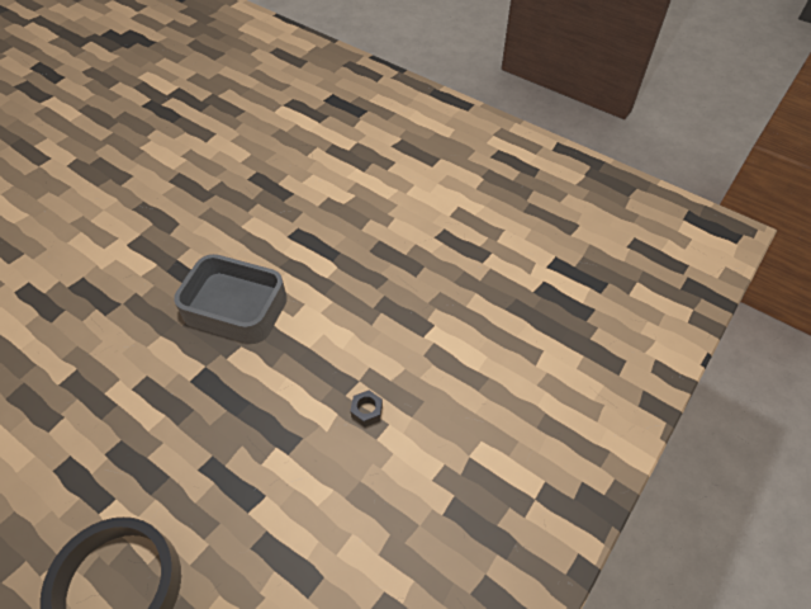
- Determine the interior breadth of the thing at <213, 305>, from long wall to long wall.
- roughly 6.0 cm
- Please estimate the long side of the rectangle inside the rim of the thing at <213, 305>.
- roughly 8.2 cm
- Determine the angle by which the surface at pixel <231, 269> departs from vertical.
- roughly 2°
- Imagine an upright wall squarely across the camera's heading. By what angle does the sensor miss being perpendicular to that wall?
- roughly 35°
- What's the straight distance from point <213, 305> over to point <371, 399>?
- roughly 19.1 cm
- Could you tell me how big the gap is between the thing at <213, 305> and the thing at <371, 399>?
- roughly 11.0 cm
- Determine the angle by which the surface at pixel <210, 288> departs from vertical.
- roughly 89°
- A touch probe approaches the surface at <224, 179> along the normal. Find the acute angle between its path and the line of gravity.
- roughly 0°
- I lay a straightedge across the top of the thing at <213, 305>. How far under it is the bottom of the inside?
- roughly 2.5 cm
